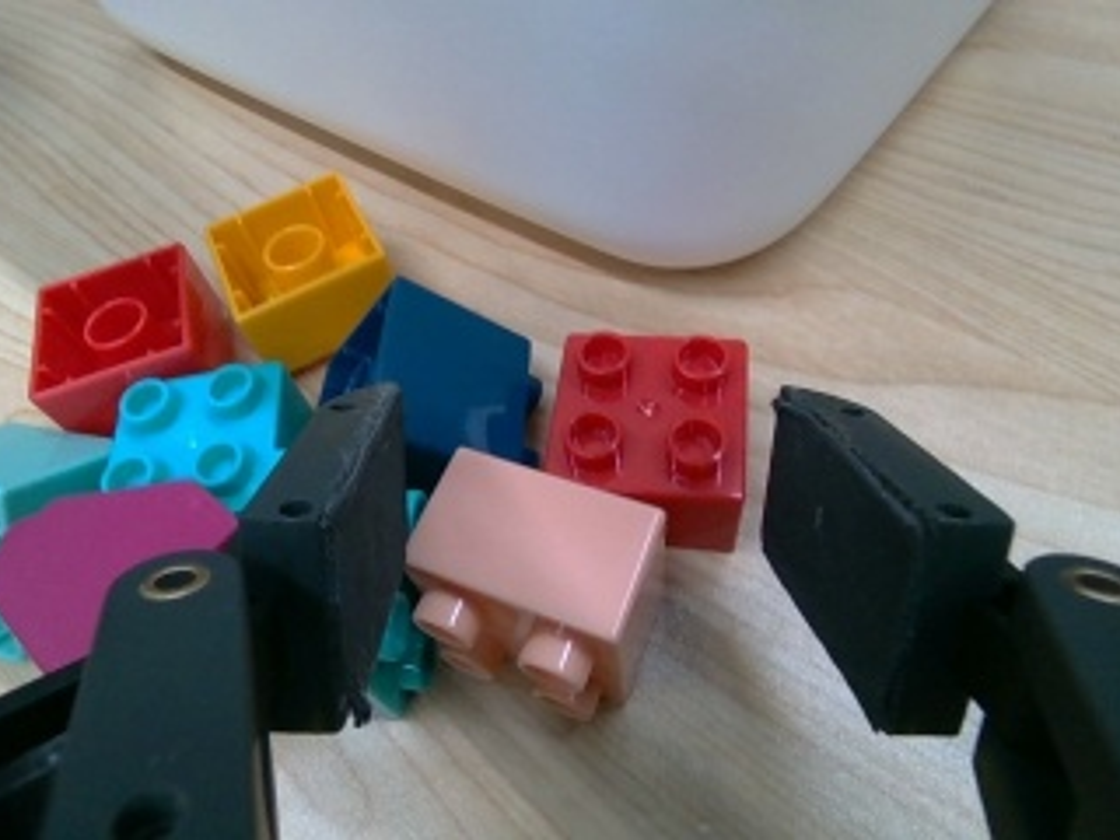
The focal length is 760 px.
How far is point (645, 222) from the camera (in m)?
0.144
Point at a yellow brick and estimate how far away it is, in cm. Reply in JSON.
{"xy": [302, 264], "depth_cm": 15.3}
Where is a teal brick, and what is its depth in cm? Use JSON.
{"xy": [208, 428], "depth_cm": 13.6}
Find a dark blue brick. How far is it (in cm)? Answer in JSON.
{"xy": [442, 376], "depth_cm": 12.8}
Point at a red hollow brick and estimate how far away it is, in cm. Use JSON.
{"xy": [124, 330], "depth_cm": 15.8}
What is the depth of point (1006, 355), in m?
0.144
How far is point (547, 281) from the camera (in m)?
0.171
